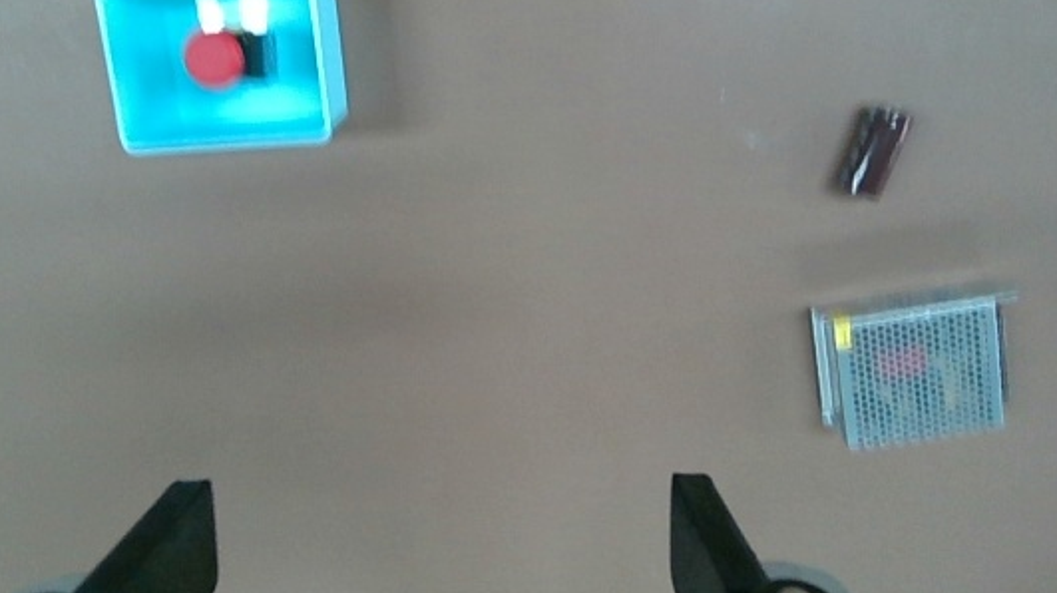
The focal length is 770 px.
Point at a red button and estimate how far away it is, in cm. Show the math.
Pixel: (213, 54)
Edges: (186, 60), (243, 60)
Span in the image = 243 - 186 = 57 px
Actual span ≈ 3.6 cm
Distance from the camera = focal length · actual span / span in the image = 770 · 3.6 / 57 = 48.6 cm
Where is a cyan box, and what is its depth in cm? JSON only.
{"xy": [279, 80], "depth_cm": 56.3}
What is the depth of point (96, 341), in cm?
62.0
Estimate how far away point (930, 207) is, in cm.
55.0
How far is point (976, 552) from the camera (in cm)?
60.6
